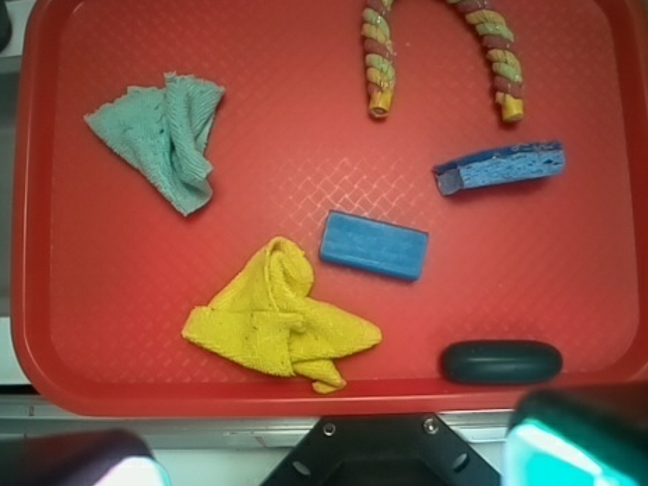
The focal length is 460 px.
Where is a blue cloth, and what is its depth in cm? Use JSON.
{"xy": [165, 136], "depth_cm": 26.3}
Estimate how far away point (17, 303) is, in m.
0.263
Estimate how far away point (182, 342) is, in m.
0.278
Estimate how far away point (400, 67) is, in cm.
29.2
